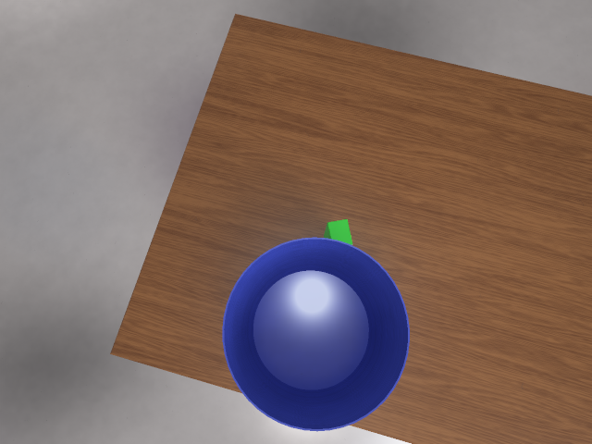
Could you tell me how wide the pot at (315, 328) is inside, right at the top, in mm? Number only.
164

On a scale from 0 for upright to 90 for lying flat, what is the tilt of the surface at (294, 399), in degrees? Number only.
7

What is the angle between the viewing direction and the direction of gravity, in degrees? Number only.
14

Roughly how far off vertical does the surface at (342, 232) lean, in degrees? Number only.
90

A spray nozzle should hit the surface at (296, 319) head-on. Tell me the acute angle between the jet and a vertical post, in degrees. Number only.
0

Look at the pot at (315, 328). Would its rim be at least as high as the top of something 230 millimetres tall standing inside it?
no

